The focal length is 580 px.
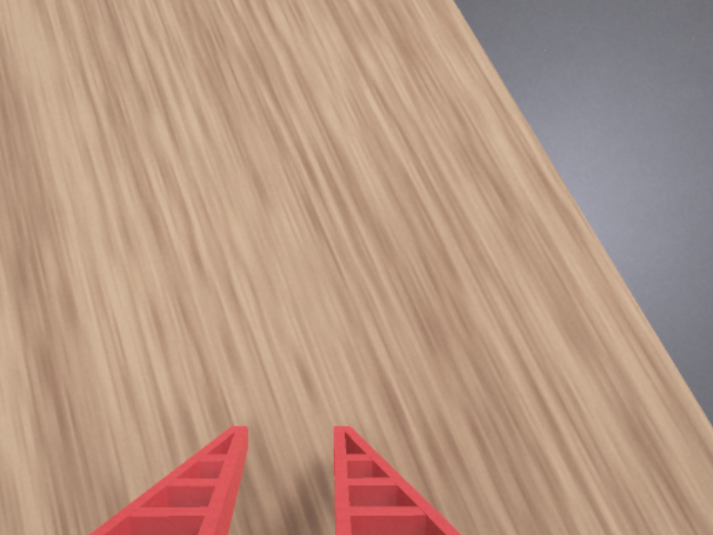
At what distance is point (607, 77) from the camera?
3.581 ft

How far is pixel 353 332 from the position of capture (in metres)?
0.171

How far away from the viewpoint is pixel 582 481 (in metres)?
0.158

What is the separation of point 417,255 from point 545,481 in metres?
0.072

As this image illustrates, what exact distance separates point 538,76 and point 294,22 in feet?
3.237

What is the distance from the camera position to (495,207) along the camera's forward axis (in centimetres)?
18.6

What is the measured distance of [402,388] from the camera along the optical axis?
0.545ft

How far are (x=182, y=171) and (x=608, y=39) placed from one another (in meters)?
1.145

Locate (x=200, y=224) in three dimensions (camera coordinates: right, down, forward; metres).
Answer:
(-0.050, -0.014, 0.184)

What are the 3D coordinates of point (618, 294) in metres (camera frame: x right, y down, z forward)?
(0.077, 0.008, 0.176)

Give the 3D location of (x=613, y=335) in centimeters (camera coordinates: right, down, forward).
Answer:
(7.4, 2.0, 17.2)

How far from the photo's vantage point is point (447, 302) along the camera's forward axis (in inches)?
6.89

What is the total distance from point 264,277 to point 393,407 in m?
0.055

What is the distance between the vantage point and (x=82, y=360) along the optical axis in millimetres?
168

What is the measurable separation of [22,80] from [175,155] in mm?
67

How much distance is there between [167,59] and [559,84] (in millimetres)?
1017

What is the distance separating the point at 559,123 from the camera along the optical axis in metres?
1.057

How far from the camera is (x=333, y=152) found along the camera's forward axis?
7.59 inches
